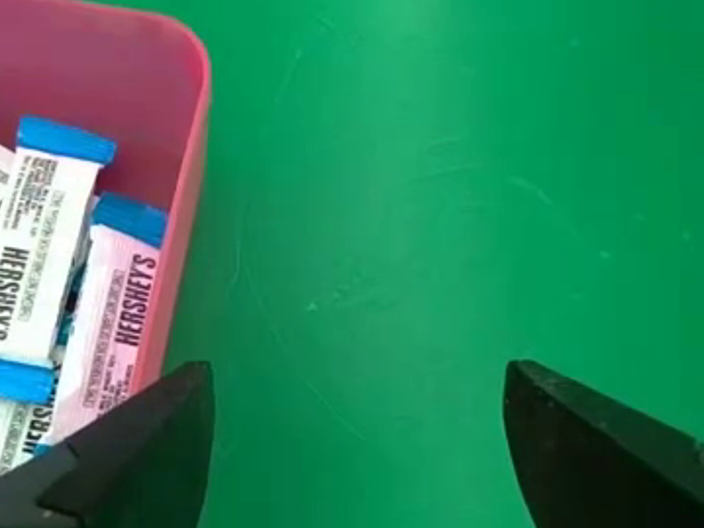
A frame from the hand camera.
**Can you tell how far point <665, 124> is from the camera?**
27.0 cm

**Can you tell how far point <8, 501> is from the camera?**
5.8 cm

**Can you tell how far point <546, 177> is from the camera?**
25.7 cm

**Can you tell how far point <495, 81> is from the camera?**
26.5 cm

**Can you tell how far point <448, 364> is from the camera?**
23.2 cm

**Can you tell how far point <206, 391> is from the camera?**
9.4 cm

